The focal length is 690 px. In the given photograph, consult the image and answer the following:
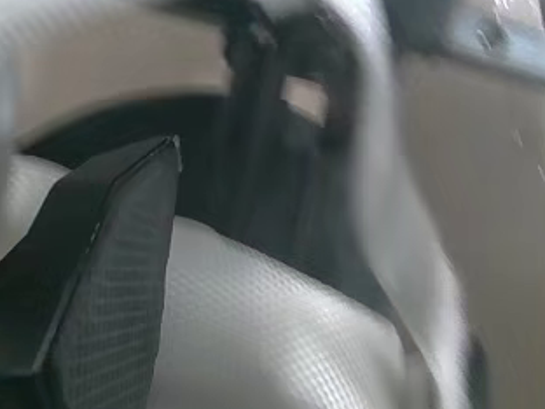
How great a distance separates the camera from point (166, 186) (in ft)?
0.303

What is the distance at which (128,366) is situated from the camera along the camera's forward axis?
0.079 m

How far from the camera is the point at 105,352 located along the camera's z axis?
0.073 m

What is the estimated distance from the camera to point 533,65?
0.124m

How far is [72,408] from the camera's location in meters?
0.065

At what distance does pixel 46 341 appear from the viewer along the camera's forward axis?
0.062 metres

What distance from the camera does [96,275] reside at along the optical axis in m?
0.069

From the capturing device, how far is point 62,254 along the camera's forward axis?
2.69 inches

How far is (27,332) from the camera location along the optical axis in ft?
0.207
